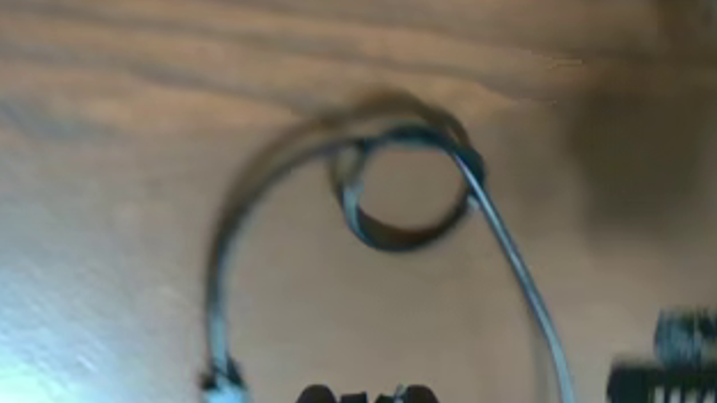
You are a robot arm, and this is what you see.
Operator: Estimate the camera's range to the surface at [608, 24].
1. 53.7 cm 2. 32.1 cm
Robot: 2
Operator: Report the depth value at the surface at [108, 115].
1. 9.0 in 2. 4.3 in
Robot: 1
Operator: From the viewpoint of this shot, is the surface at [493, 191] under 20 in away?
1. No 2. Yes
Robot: 2
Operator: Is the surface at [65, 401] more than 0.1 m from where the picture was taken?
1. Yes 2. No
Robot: 1
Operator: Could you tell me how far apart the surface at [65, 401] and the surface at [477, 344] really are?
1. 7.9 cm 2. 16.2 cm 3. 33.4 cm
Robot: 2
